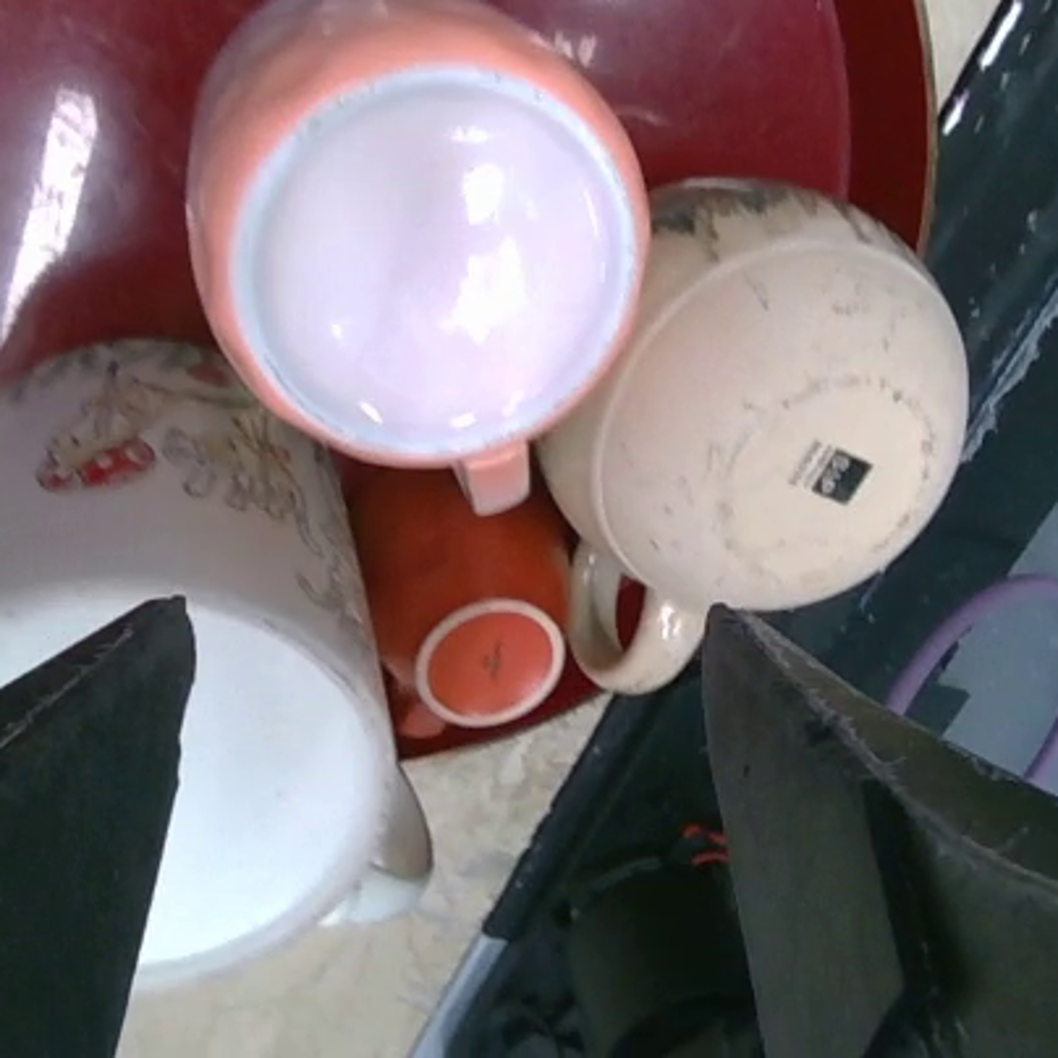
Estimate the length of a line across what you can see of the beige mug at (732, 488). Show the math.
True size ≈ 13.0 cm
Edge pixels: (638, 692), (861, 212)
Size in the image = √((861 - 638)² + (692 - 212)²) = 529 px
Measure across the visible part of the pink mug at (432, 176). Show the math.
True size ≈ 7.8 cm
Edge pixels: (306, 429), (511, 19)
Size in the image = √((511 - 306)² + (429 - 19)²) = 458 px
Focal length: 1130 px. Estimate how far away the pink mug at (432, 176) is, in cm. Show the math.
Distance from the camera = focal length · true size / size in the image = 1130 · 7.8 / 458 = 19.2 cm
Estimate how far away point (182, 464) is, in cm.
22.1
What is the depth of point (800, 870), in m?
0.098
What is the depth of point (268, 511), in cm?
22.1
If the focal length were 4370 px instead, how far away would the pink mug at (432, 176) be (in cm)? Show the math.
Distance from the camera = focal length · true size / size in the image = 4370 · 7.8 / 458 = 74.4 cm
